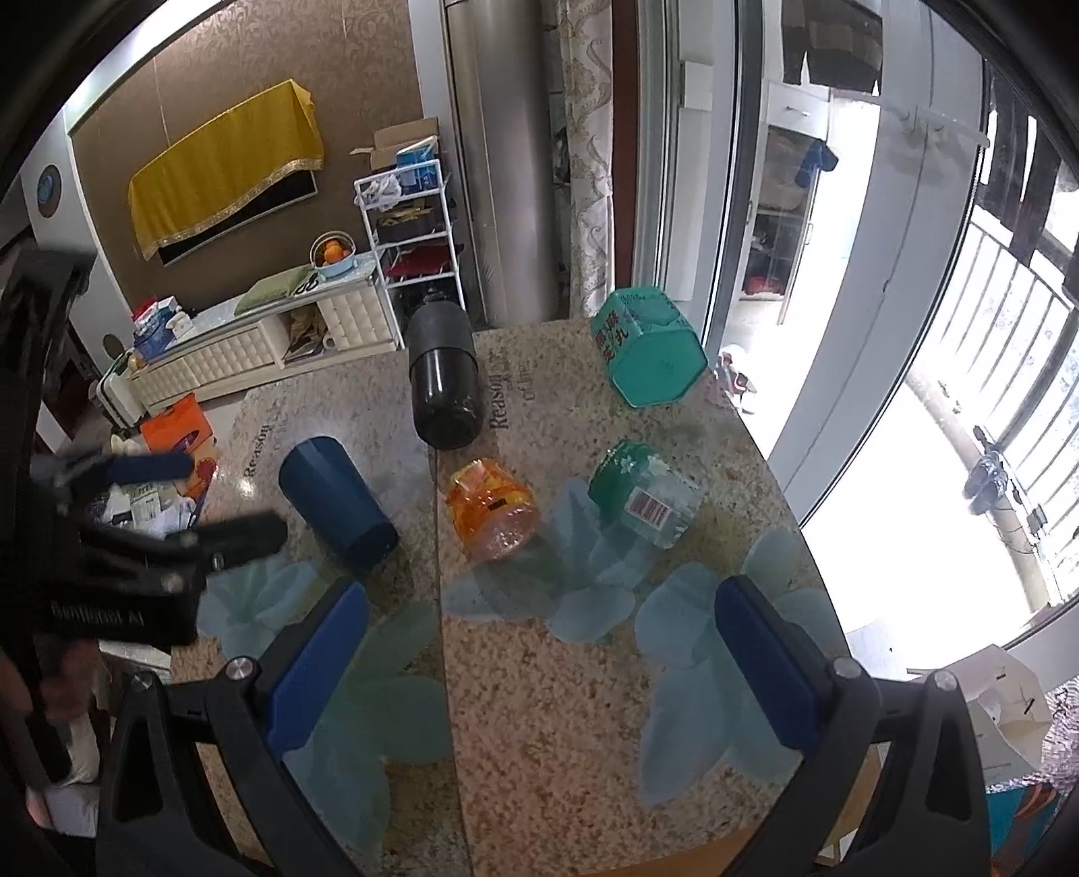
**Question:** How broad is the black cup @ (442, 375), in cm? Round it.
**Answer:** The black cup @ (442, 375): about 7 centimeters.

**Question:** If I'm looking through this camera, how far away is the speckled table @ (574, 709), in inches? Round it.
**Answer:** Roughly 10 inches from the viewpoint.

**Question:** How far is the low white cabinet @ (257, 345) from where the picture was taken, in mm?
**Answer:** Estimated at 1572 millimeters.

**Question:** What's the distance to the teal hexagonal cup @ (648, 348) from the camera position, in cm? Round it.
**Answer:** 38 centimeters or so.

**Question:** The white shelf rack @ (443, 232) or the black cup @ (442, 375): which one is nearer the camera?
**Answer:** I'd say the black cup.

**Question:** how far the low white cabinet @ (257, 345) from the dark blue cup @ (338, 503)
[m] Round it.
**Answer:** Estimated: 1.84 meters.

